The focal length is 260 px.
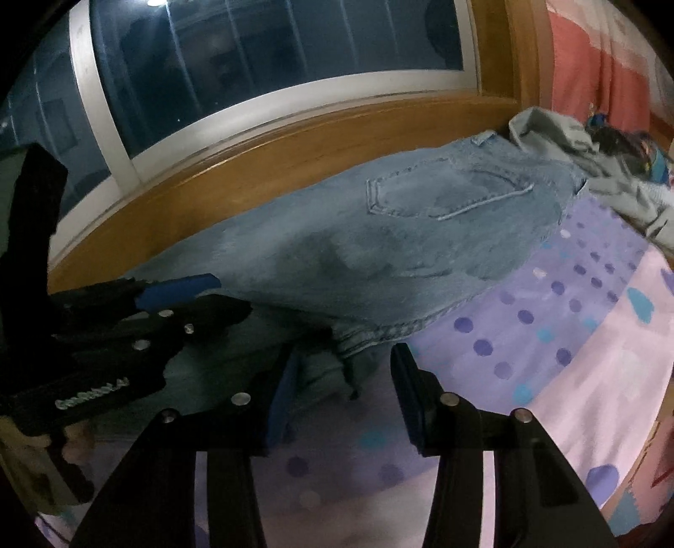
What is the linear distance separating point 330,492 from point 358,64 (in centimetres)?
56.2

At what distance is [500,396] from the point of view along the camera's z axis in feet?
0.396

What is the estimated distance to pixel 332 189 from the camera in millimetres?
269

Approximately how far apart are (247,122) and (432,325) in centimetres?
39.5

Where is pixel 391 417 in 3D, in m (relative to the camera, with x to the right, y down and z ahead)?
(0.029, 0.078, 0.131)

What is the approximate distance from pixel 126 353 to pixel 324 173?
0.336 metres

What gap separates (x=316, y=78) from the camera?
0.341 m

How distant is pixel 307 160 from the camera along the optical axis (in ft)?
1.067

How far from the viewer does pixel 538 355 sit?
129 mm

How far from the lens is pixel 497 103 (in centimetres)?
32.7

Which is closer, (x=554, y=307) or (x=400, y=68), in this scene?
(x=554, y=307)

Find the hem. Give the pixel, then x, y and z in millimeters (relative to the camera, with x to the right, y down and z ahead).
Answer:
[379, 333], at (24, 32, 156)

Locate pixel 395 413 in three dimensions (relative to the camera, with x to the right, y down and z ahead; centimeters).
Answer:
(3.2, 7.6, 13.2)

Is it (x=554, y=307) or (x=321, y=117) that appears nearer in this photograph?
(x=554, y=307)

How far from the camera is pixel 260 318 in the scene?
0.539 ft

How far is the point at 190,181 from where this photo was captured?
26.6 cm

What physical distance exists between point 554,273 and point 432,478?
184mm

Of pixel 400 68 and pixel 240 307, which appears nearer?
pixel 240 307
